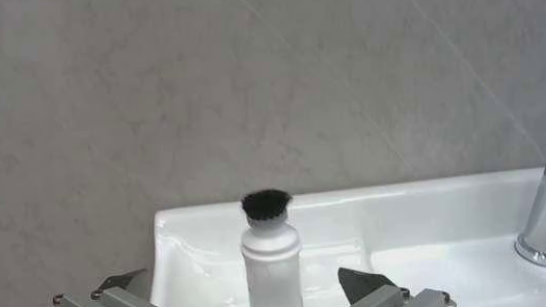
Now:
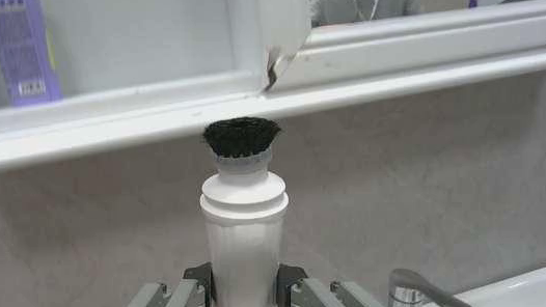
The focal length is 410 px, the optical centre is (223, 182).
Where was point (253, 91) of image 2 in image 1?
out of view
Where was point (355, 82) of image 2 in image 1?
out of view
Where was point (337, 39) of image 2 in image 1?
out of view
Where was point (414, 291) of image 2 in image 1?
out of view
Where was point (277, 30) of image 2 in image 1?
out of view
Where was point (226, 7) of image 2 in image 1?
out of view
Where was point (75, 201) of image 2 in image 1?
out of view
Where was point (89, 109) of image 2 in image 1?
out of view
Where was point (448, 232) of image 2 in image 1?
out of view
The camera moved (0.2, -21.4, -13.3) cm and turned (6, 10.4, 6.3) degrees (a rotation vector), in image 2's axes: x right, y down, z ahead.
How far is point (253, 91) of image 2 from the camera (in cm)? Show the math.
Match in image 1: out of view, so can't triangulate
Depth ≈ 37.1 cm
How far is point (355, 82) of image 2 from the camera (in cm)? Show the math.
Match in image 1: out of view, so can't triangulate
Depth ≈ 38.5 cm
